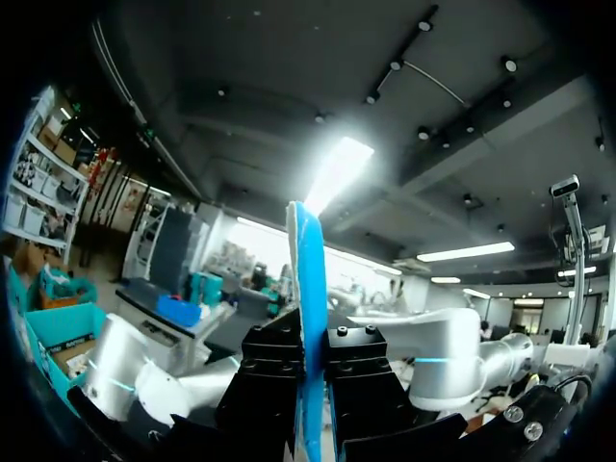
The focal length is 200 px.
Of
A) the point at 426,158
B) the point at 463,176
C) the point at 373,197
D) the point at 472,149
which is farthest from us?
the point at 373,197

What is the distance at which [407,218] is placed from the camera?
3.741 metres

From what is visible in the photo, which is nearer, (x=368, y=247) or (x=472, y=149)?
(x=472, y=149)

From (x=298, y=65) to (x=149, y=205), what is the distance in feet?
13.662

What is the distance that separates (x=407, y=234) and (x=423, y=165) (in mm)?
2575

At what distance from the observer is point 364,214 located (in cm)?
359.7

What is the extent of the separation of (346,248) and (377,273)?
1.177 m

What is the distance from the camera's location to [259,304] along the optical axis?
7.006 feet

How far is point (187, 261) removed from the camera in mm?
1550

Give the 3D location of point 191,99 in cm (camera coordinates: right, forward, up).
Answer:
(-202.6, 233.5, 226.3)

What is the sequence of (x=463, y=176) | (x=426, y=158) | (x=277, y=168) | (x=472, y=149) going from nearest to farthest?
(x=472, y=149), (x=426, y=158), (x=463, y=176), (x=277, y=168)

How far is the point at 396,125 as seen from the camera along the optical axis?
6.498 ft

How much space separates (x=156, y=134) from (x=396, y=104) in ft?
12.897

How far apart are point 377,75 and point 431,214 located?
8.290 feet

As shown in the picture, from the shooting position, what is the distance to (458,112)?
1384 millimetres

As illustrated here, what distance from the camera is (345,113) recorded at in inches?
82.69

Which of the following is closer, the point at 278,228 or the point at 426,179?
the point at 426,179

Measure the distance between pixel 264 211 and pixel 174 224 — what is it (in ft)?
12.666

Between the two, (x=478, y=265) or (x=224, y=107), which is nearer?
(x=224, y=107)

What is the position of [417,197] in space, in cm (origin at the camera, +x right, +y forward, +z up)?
(159.0, 280.6, 59.4)

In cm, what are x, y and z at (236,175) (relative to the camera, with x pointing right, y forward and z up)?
(-186.2, 450.9, 146.6)

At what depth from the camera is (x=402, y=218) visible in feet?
12.618

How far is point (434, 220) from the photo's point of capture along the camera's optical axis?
3.407 meters
